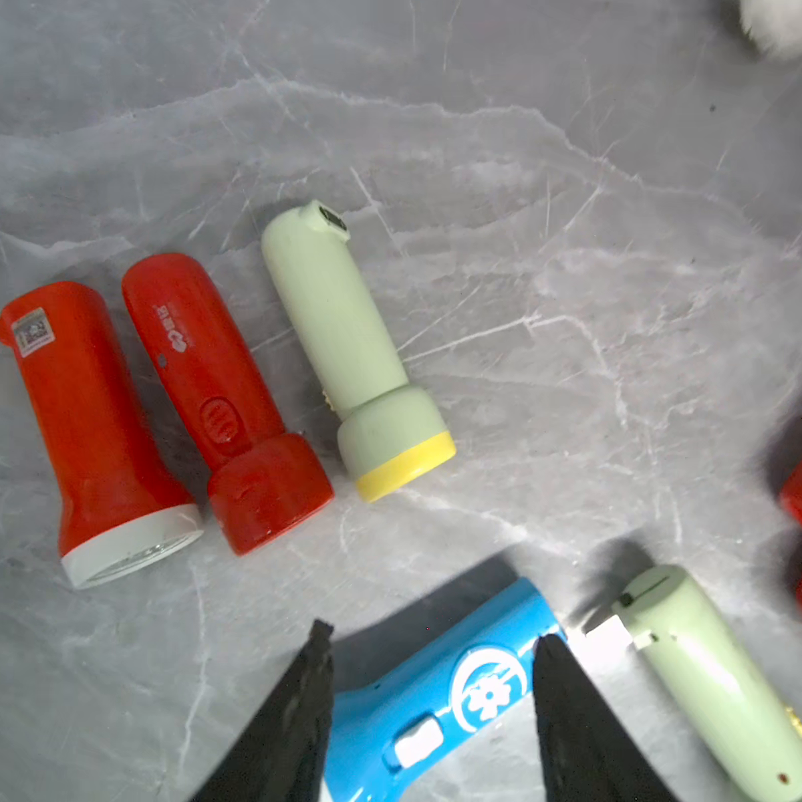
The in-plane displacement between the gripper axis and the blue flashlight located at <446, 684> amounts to 0 inches to the right and 3 inches down.
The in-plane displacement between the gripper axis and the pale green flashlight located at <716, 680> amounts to 5 inches to the right and 4 inches down.
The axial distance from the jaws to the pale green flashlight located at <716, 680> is 2 inches.
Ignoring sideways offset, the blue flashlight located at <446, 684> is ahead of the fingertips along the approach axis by 2 inches.
